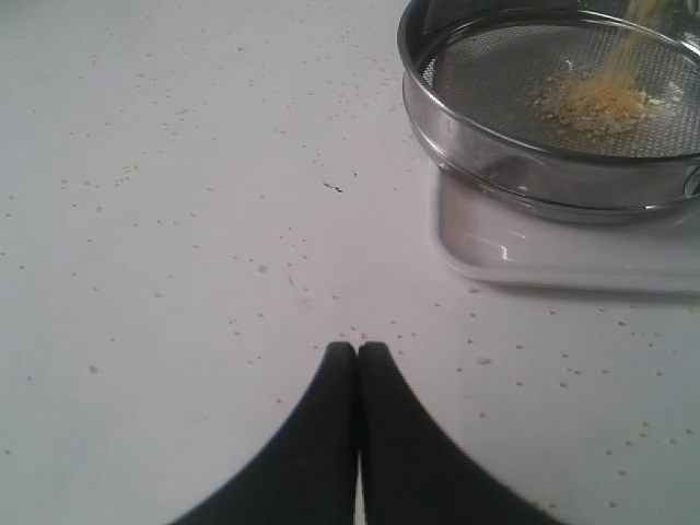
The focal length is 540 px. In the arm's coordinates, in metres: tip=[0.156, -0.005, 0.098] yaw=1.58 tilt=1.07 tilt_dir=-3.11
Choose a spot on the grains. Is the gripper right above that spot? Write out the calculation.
Grains: pixel (596, 104)
Where the gripper would land: (366, 517)
Offset right in the picture: about 0.134 m
Offset up in the picture: about 0.199 m
Picture right, in the arm's axes = (cos(yaw), sin(yaw)) = (cos(1.58), sin(1.58)) = (-0.009, 1.000)
Picture up, in the arm's axes = (-sin(yaw), cos(yaw)) = (-1.000, -0.009)
Move = offset right * picture right + offset up * picture up = 0.134 * (-0.009, 1.000) + 0.199 * (-1.000, -0.009) = (-0.200, 0.132) m
Goal = tip + move = (0.156, -0.005) + (-0.200, 0.132) = (-0.044, 0.127) m
Distance to move = sqrt((-0.200)^2 + 0.132^2) = 0.240 m
Lined up (within 0.02 m)? 0.240 >= 0.02, so no
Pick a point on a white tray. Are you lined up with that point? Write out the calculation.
White tray: pixel (547, 261)
Where the gripper would land: (366, 517)
Offset right in the picture: about 0.094 m
Offset up in the picture: about 0.114 m
Picture right, in the arm's axes = (cos(yaw), sin(yaw)) = (cos(1.58), sin(1.58)) = (-0.009, 1.000)
Picture up, in the arm's axes = (-sin(yaw), cos(yaw)) = (-1.000, -0.009)
Move = offset right * picture right + offset up * picture up = 0.094 * (-0.009, 1.000) + 0.114 * (-1.000, -0.009) = (-0.115, 0.093) m
Goal = tip + move = (0.156, -0.005) + (-0.115, 0.093) = (0.041, 0.088) m
Distance to move = sqrt((-0.115)^2 + 0.093^2) = 0.148 m
Lined up (within 0.02 m)? 0.148 >= 0.02, so no
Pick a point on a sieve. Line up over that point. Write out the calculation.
Sieve: pixel (514, 164)
Where the gripper would land: (366, 517)
Offset right in the picture: about 0.074 m
Offset up in the picture: about 0.138 m
Picture right, in the arm's axes = (cos(yaw), sin(yaw)) = (cos(1.58), sin(1.58)) = (-0.009, 1.000)
Picture up, in the arm's axes = (-sin(yaw), cos(yaw)) = (-1.000, -0.009)
Move = offset right * picture right + offset up * picture up = 0.074 * (-0.009, 1.000) + 0.138 * (-1.000, -0.009) = (-0.139, 0.073) m
Goal = tip + move = (0.156, -0.005) + (-0.139, 0.073) = (0.017, 0.068) m
Distance to move = sqrt((-0.139)^2 + 0.073^2) = 0.157 m
Lined up before the move (within 0.02 m)? 0.157 >= 0.02, so no
